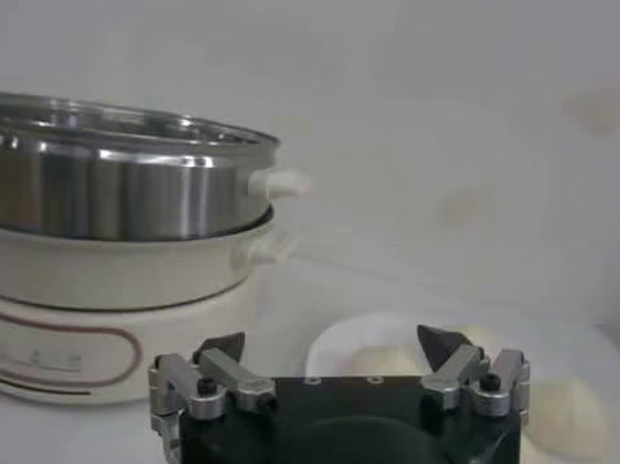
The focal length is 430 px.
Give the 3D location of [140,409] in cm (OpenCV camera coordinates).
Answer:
(-13.7, 14.4, 34.4)

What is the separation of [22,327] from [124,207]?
111 mm

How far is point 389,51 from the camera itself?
647 mm

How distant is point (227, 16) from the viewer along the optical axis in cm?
69.1

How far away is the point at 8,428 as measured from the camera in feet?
0.979

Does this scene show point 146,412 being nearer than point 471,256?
Yes

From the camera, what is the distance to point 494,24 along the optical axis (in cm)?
60.4

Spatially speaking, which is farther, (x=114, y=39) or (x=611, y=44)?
(x=114, y=39)

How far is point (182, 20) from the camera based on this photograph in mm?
711

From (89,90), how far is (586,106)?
809 millimetres

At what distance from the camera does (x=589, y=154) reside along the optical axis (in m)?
0.605

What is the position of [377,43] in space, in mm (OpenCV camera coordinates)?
(102, -283, 647)

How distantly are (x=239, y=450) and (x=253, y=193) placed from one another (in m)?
0.235

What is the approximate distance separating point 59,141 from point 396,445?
0.807ft

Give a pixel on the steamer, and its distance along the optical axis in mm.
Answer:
(102, 187), 267 mm

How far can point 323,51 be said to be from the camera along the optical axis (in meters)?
0.667

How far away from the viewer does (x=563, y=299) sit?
2.147 ft
